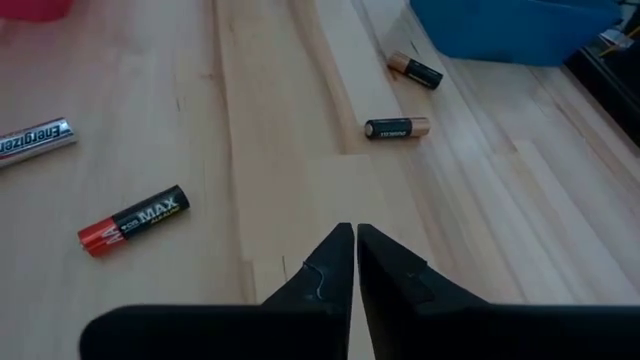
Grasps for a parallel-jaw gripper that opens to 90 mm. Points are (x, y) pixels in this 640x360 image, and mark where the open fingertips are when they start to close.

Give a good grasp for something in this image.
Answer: [[388, 115], [403, 151]]

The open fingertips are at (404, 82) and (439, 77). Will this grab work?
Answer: No

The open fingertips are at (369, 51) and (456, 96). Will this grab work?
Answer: Yes

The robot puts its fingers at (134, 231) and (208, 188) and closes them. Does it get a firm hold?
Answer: No

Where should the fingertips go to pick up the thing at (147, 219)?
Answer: [[124, 198], [155, 251]]

